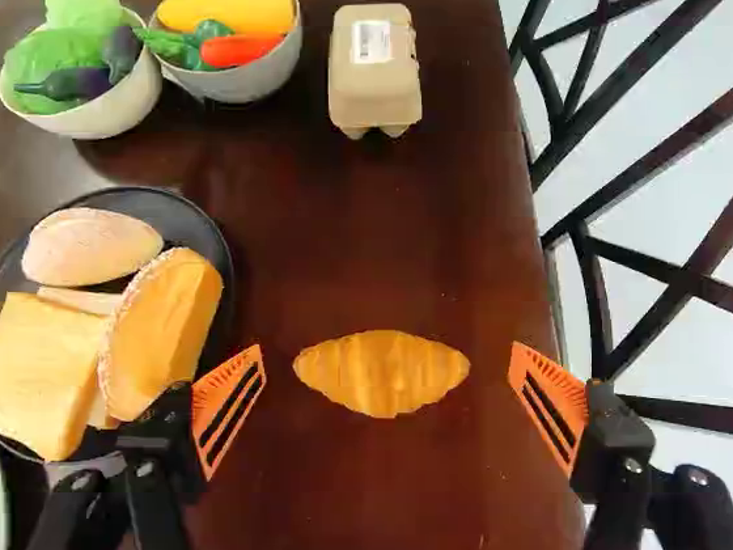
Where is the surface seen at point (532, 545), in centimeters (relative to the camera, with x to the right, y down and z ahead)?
(12.9, 21.1, 23.3)

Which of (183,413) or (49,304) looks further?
(49,304)

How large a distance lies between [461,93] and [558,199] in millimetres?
924

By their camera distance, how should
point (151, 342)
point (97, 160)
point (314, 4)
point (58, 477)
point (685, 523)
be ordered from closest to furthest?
point (685, 523) < point (151, 342) < point (58, 477) < point (97, 160) < point (314, 4)

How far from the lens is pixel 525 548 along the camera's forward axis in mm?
233

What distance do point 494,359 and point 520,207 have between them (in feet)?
0.535

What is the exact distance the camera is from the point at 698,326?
905mm

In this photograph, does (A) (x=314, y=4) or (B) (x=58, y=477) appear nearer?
(B) (x=58, y=477)

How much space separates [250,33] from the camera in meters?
0.345

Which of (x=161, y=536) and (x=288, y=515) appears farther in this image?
(x=288, y=515)

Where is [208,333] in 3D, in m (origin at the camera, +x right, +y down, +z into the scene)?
(-0.144, 0.053, 0.297)

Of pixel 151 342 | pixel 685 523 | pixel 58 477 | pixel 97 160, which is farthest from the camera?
pixel 97 160

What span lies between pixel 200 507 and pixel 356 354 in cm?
18.1

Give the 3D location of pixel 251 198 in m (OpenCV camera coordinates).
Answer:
(-0.124, -0.083, 0.350)

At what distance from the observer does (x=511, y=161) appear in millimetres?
342

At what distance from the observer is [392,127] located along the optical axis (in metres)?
0.347

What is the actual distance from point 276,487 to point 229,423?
15.8cm

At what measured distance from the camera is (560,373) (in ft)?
0.458

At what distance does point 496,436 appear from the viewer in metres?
0.259

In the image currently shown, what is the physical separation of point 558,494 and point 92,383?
38.8 centimetres

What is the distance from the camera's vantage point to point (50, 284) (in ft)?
0.979

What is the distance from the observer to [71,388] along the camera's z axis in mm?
259

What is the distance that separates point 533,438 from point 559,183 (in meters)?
1.137
